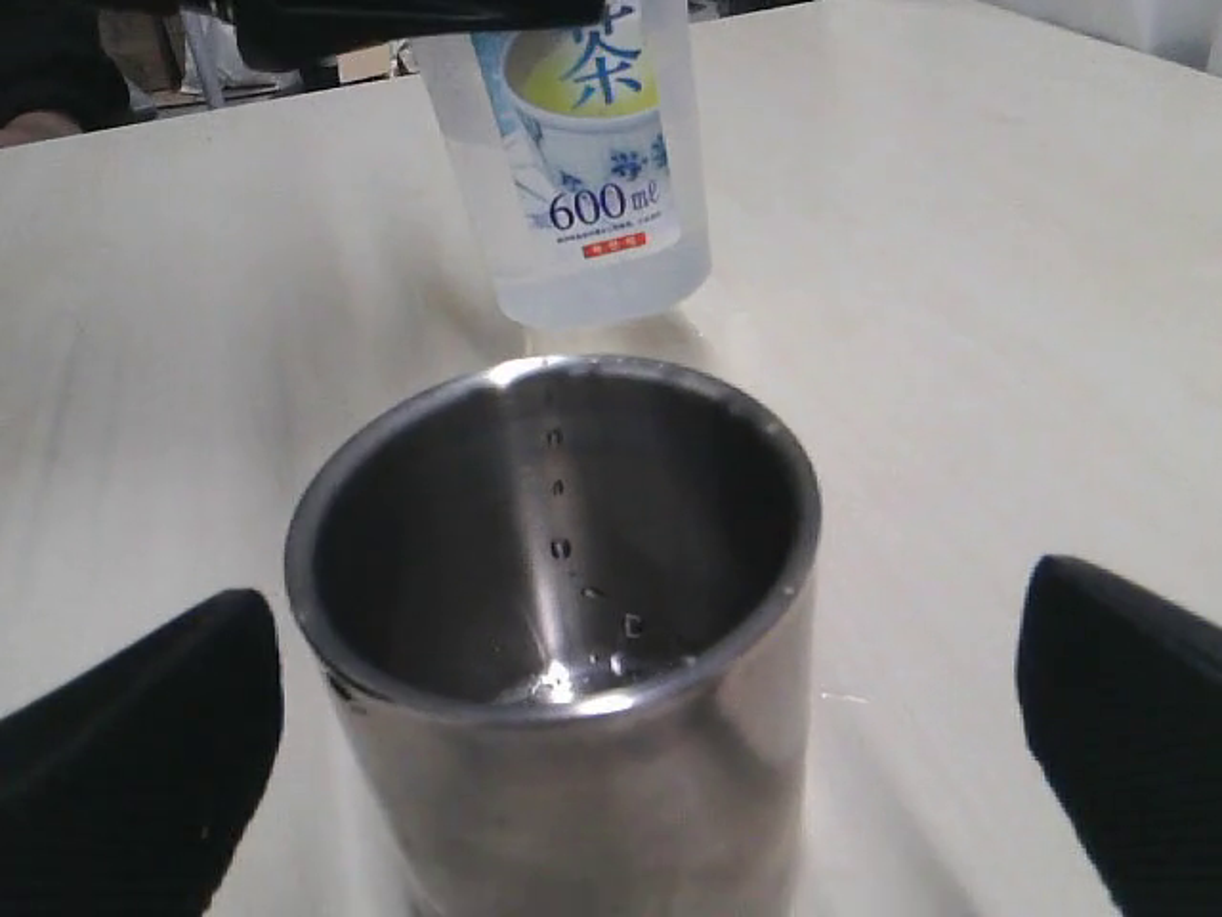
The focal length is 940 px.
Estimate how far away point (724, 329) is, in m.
0.314
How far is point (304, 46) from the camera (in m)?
0.203
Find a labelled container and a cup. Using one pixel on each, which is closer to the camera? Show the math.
Labelled container: at (583, 172), depth ≈ 22.7 cm
Cup: at (556, 652), depth ≈ 18.3 cm
Compare the depths: 18.3 < 22.7
Closer: cup
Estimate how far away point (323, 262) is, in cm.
37.9
